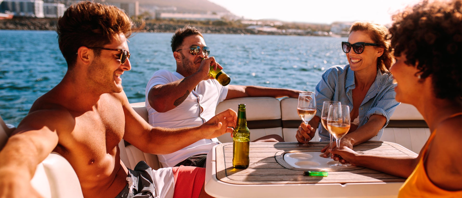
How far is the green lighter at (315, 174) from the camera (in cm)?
147.4
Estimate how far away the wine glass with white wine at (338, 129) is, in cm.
157.3
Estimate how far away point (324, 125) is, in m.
1.684
